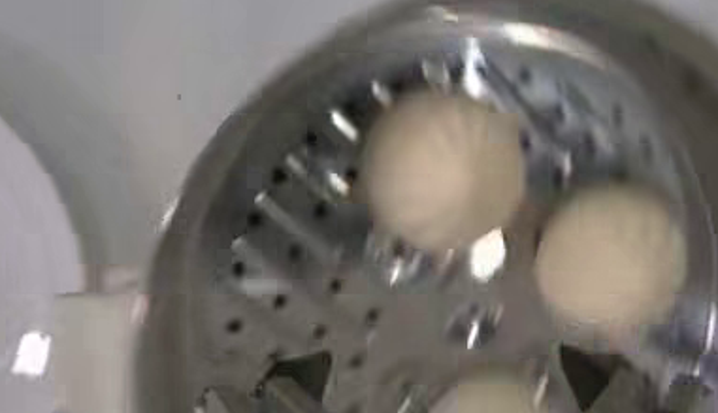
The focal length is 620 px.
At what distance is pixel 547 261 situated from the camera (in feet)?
0.955

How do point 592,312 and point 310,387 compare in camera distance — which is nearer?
point 310,387

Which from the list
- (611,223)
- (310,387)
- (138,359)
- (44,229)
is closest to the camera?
(310,387)

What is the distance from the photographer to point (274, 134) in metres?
0.271

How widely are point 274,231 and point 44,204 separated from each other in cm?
18.9

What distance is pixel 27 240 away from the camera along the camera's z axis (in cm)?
41.2

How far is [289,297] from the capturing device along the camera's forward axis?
29.6 cm

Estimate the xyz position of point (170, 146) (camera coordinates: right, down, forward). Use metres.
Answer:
(-0.122, -0.039, 0.427)

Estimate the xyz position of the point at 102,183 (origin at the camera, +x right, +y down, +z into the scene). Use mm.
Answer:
(-165, -14, 426)

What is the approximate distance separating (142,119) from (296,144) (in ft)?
0.597

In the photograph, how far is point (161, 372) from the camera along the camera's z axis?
248 millimetres

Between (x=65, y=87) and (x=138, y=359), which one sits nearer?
(x=138, y=359)

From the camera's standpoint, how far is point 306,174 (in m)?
0.288

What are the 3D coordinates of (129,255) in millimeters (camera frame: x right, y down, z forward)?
(-152, 33, 435)

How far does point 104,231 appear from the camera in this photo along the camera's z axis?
16.95 inches

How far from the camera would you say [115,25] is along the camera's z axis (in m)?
0.413

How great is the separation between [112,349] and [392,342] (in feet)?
0.414

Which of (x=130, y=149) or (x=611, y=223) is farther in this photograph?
(x=130, y=149)

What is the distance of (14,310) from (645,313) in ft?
1.254

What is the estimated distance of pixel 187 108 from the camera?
1.393 feet

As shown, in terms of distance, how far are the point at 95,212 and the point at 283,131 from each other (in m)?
0.212

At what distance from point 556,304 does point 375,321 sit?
89 mm

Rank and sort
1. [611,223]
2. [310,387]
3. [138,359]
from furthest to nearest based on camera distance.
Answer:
1. [611,223]
2. [138,359]
3. [310,387]
